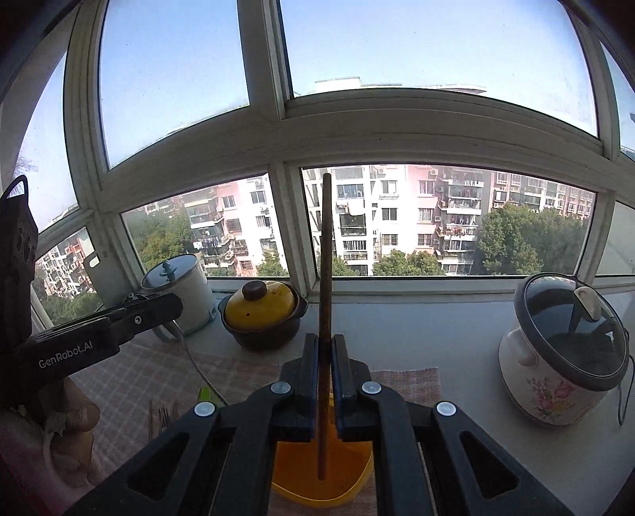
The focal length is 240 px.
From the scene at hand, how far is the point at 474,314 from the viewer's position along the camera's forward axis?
0.479 meters

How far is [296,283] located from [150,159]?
51.7 cm

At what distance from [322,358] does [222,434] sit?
0.203ft

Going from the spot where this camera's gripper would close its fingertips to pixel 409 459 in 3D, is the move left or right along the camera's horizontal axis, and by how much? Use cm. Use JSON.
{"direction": "right", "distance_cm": 2.3}

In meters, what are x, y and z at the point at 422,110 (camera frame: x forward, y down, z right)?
(0.319, -0.284, 0.175)

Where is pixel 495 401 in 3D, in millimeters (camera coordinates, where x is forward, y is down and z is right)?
(293, 210, 297)

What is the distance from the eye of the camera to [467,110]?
1.078 feet

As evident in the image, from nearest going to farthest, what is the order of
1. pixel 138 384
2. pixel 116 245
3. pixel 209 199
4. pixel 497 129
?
pixel 497 129 < pixel 138 384 < pixel 209 199 < pixel 116 245

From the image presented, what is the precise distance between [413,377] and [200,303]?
49.2 cm

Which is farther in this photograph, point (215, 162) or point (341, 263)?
point (341, 263)

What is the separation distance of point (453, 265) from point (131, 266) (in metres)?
1.063

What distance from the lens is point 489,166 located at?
1.224ft

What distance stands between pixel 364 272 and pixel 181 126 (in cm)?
59.0

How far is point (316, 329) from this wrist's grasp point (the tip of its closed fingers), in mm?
398

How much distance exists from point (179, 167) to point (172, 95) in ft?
0.652

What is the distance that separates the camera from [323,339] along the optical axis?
4.63 inches

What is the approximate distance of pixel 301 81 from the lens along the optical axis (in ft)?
1.263

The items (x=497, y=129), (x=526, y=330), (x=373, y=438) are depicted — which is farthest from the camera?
(x=497, y=129)

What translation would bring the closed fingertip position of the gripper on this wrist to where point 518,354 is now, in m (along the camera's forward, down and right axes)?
(0.116, 0.073, 0.277)

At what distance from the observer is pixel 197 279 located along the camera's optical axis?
1.742 feet

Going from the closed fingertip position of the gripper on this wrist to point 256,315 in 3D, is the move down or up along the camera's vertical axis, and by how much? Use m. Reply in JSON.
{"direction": "down", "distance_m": 0.035}

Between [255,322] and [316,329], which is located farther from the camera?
[316,329]

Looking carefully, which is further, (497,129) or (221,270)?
(221,270)

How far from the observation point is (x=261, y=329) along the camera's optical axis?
0.427 meters

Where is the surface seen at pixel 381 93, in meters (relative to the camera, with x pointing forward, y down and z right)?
(0.362, -0.353, 0.117)

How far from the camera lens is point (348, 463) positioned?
26.6 centimetres

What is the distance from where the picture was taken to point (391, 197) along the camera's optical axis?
0.489 metres
